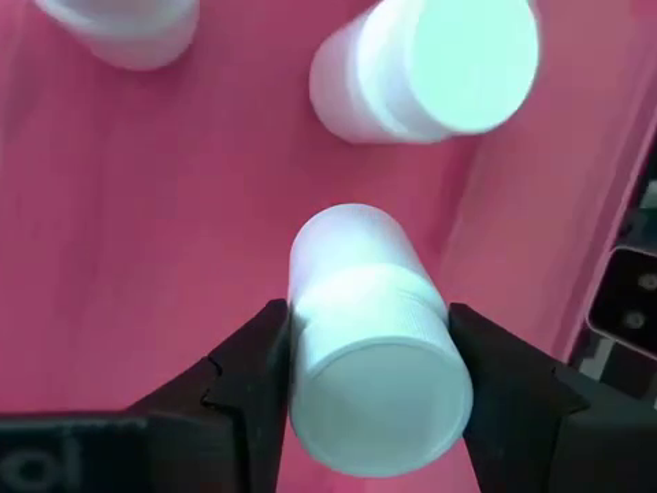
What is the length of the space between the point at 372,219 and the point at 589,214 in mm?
66

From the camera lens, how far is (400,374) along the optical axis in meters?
0.08

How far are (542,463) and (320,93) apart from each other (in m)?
0.12

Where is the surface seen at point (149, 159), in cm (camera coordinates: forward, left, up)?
(15.0, 6.0, 2.9)

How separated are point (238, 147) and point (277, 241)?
3.8cm

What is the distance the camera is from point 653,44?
0.420 feet

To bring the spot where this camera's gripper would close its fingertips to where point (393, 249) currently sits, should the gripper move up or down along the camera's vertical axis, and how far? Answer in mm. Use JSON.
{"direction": "up", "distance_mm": 19}

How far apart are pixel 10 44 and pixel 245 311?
0.371ft

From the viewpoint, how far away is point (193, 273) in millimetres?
163

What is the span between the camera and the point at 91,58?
5.46 inches

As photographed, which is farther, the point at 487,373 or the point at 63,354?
the point at 63,354

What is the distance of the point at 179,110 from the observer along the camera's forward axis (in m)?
0.15

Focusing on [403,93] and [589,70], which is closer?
[403,93]

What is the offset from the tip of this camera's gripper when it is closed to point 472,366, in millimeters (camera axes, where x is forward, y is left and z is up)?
(-23, -17, -3)

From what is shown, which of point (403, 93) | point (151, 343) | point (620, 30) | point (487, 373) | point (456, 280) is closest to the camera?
point (487, 373)

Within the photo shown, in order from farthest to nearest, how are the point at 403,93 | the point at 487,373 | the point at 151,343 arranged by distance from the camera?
the point at 151,343 > the point at 403,93 > the point at 487,373

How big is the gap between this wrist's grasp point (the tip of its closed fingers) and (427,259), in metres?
0.09

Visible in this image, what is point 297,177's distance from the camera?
0.546 feet

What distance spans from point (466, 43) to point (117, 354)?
5.94 inches

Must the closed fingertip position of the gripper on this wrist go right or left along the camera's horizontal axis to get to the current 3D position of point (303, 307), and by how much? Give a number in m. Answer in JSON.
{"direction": "left", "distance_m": 0.017}

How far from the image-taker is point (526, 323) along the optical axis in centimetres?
14.5

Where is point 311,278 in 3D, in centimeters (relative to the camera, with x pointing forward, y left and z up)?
(10.3, 0.4, -0.7)

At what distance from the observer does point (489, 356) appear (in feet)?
0.26

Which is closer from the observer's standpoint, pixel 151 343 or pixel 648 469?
pixel 648 469

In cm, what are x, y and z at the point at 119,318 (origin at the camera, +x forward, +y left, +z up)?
(15.9, 7.5, -2.6)

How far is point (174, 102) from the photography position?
0.488ft

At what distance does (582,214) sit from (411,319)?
0.276 feet
